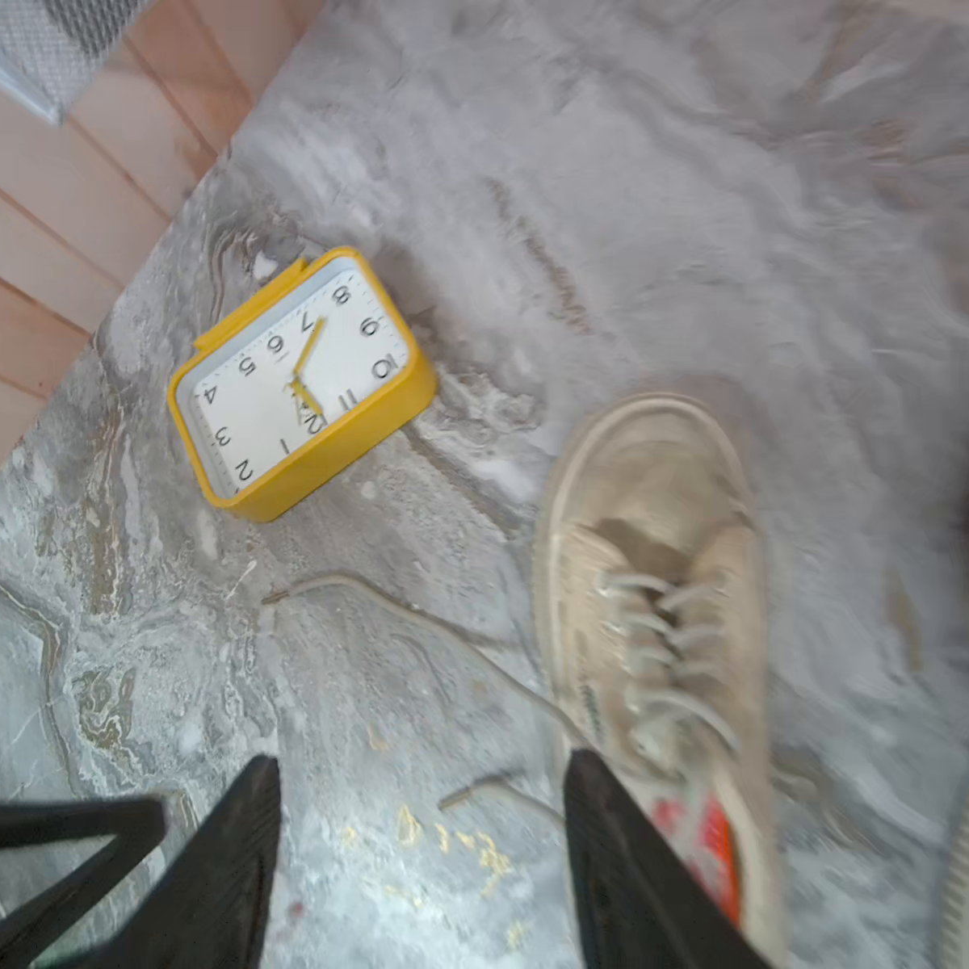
nearer jaws the red insole seen at (711,839) vs the yellow clock seen at (300,386):
red insole
